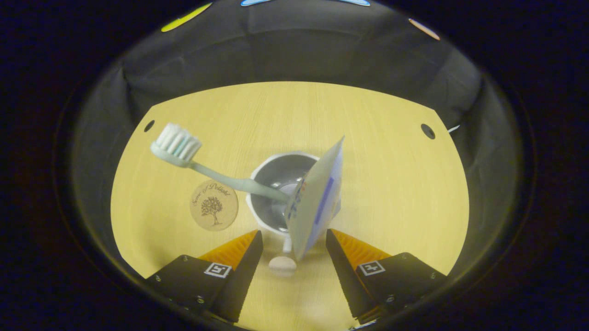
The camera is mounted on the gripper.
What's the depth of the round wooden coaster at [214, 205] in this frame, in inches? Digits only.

7.8

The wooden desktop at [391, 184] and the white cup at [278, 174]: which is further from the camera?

wooden desktop

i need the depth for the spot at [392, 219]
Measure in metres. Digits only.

0.190

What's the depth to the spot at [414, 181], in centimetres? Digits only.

21.3

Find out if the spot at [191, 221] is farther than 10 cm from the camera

Yes

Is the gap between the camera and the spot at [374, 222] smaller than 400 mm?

Yes

